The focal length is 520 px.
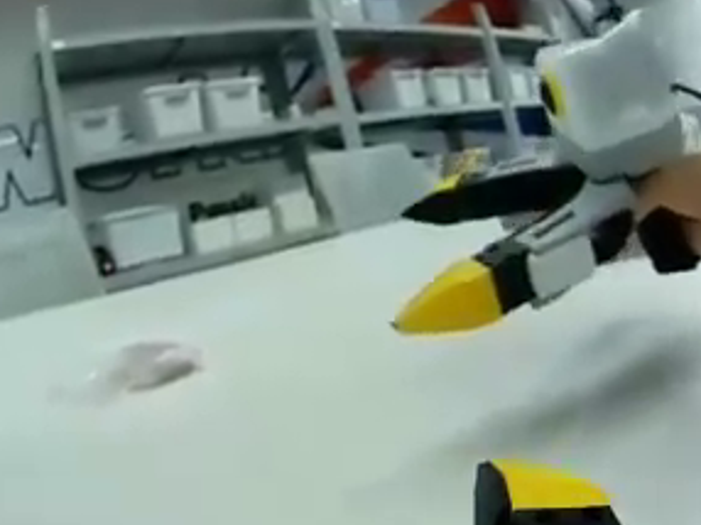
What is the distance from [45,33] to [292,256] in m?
1.731

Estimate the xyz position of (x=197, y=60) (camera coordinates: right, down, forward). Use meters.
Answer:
(-0.830, -1.159, 2.720)

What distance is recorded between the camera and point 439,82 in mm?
3288

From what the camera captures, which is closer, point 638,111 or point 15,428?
point 638,111

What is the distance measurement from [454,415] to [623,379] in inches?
3.94

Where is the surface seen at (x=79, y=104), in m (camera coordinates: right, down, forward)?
(-1.424, -0.865, 2.438)

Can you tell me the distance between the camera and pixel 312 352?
0.431 m

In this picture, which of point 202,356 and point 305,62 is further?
point 305,62

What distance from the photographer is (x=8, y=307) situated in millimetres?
1184

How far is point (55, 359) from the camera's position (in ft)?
1.754

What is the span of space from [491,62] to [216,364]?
137.50 inches

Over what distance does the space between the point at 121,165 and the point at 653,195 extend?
9.532 ft

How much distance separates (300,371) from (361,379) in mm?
58

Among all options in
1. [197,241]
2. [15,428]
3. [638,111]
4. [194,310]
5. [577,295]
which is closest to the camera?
[638,111]

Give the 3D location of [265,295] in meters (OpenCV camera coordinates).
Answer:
(-0.122, 0.048, 0.748)

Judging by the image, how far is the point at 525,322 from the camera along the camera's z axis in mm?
396

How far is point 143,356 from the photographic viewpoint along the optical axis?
16.63 inches

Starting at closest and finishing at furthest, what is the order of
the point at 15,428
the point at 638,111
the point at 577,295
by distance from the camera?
the point at 638,111
the point at 15,428
the point at 577,295

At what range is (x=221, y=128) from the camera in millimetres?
2429

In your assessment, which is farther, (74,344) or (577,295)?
(74,344)

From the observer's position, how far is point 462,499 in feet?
0.634

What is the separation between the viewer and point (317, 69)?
11.149 ft

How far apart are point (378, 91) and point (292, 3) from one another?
3.103 feet
